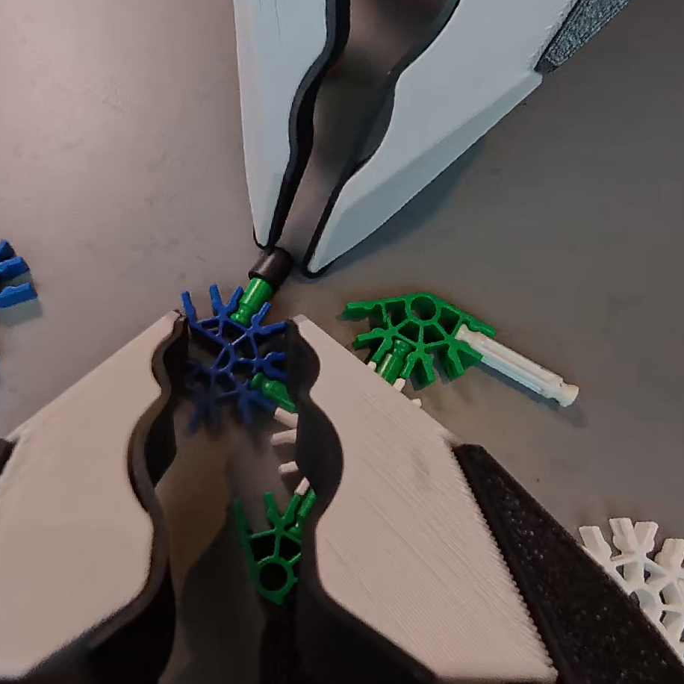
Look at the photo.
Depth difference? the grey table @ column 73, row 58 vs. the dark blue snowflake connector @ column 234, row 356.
about 26 mm
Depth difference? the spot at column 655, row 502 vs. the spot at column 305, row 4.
about 38 mm
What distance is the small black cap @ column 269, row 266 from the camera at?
about 155 mm
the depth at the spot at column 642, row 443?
about 167 mm
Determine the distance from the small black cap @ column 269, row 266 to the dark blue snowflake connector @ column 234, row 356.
about 26 mm
